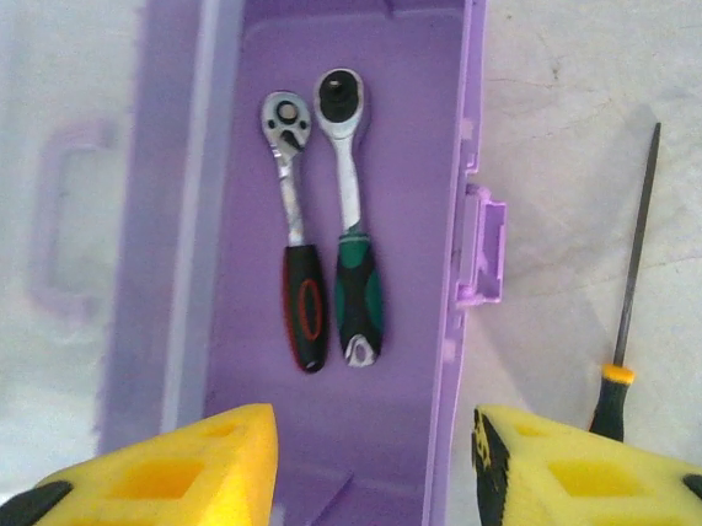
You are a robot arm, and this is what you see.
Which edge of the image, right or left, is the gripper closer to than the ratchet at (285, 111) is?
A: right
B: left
A
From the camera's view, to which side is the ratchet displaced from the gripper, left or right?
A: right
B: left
B
